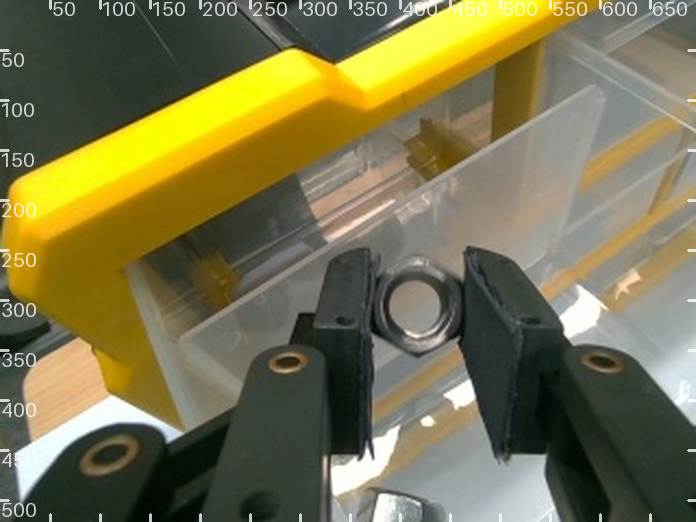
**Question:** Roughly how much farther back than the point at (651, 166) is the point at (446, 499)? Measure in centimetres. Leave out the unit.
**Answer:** 11.1

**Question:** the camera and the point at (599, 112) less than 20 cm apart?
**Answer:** Yes

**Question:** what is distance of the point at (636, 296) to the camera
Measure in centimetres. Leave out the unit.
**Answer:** 37.1

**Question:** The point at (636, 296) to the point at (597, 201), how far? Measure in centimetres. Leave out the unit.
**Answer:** 21.3

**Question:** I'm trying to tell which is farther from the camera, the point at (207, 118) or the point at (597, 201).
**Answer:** point at (597, 201)

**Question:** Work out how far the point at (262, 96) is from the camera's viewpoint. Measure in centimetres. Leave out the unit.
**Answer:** 9.2

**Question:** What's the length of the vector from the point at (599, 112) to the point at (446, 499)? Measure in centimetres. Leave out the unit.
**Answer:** 29.1

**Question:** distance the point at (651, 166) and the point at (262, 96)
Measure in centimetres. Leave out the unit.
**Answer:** 20.1

